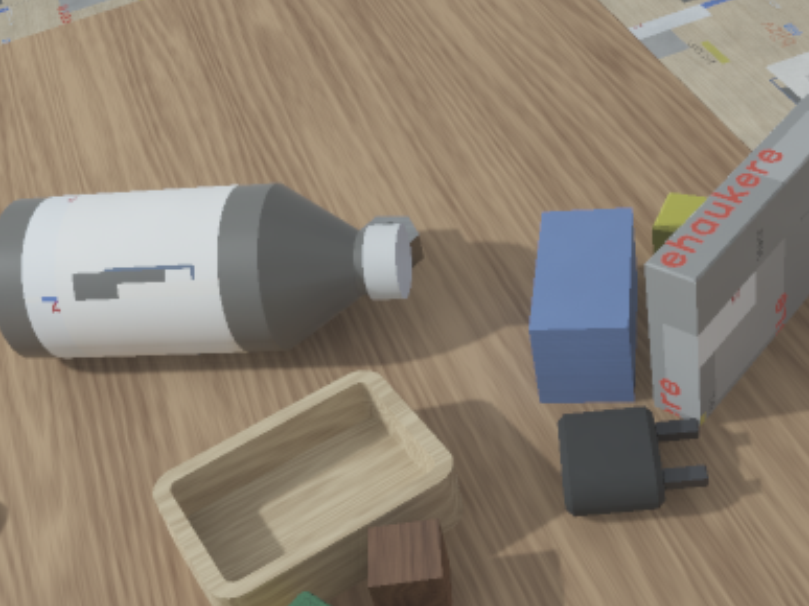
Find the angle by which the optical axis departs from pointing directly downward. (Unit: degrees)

49 degrees

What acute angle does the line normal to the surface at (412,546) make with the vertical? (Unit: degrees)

0 degrees

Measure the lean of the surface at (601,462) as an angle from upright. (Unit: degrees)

89 degrees

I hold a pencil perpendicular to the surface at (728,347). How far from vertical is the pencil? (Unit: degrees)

90 degrees

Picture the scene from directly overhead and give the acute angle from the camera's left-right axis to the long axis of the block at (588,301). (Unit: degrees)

82 degrees

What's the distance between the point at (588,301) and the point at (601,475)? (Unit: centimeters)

7 centimetres

